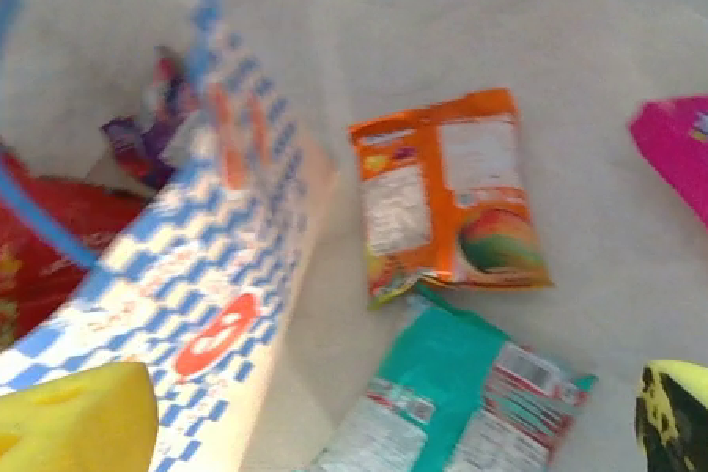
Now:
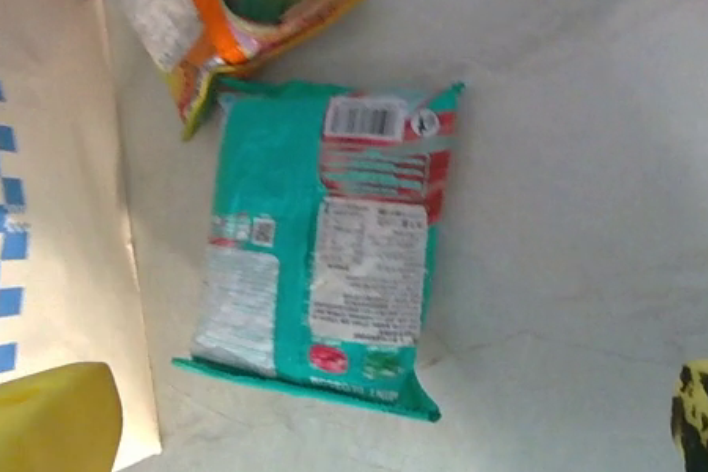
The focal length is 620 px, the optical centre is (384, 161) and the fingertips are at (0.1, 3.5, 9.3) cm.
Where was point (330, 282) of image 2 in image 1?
out of view
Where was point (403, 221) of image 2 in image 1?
[531, 453]
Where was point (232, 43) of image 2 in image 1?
[447, 267]
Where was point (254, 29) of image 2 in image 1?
[469, 267]
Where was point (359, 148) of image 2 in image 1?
[519, 387]
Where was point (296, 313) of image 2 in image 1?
out of view
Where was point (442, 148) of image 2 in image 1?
[571, 415]
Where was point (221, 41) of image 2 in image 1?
[440, 262]
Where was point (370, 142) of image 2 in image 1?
[528, 387]
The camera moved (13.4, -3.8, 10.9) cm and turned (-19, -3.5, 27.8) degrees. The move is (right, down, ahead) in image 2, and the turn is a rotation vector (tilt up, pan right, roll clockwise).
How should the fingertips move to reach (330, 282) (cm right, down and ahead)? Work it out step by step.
Match in image 1: out of view, so can't triangulate
Estimated depth ~ 25.8 cm
Right of the camera = (x - centre x) * depth / focal length = (330 - 384) * 25.8 / 620 = -2.2 cm
Down from the camera = (y - centre y) * depth / focal length = (282 - 161) * 25.8 / 620 = 5.0 cm
Offset = (right, down, depth) - fingertips = (-2.2, 5.0, 25.8) - (0.1, 3.5, 9.3) = (-2.3, 1.5, 16.5) cm
Is that point where the fingertips would close? no
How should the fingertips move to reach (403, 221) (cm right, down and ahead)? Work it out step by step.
Match in image 1: (531, 453)
Lens distortion: small
Corrected for the turn = (531, 453) rotated by (19, 3.5, -27.8) degrees = (625, 137)
Shift in x = 625 - 403 = 222 px
Pixels from centre = 625 - 384 = 241 px
Depth = (focal length * move right - pixels from centre * move ahead) / shift = (620 * 13.4 - 241 * 10.9) / 222 = (8308 - 2626.9) / 222 = 5681.1 / 222 = 25.6 cm
Right of the camera = (x - centre x) * depth / focal length = (403 - 384) * 25.6 / 620 = 0.8 cm
Down from the camera = (y - centre y) * depth / focal length = (221 - 161) * 25.6 / 620 = 2.5 cm
Offset = (right, down, depth) - fingertips = (0.8, 2.5, 25.6) - (0.1, 3.5, 9.3) = (0.7, -1.0, 16.3) cm
Is that point where the fingertips would close? no
